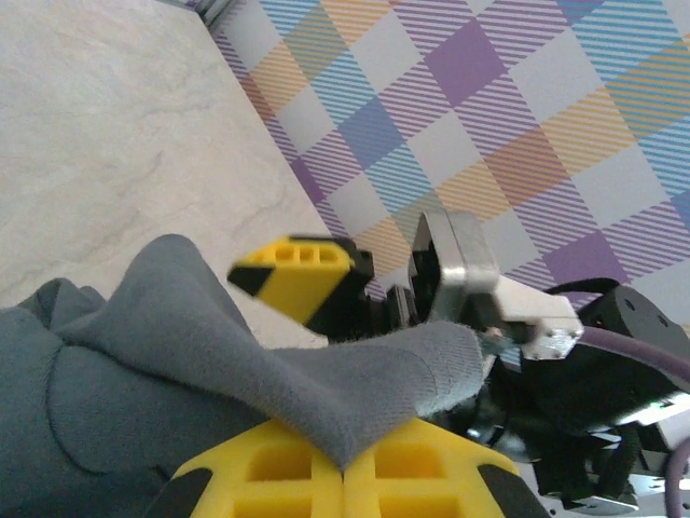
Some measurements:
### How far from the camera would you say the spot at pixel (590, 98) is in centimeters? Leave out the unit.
56.0

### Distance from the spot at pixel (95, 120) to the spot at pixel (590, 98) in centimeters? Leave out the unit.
60.5

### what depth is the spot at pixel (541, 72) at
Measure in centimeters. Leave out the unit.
57.4

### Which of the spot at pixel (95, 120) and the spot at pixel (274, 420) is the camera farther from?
spot at pixel (95, 120)

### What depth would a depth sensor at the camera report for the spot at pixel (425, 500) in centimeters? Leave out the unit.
5.8

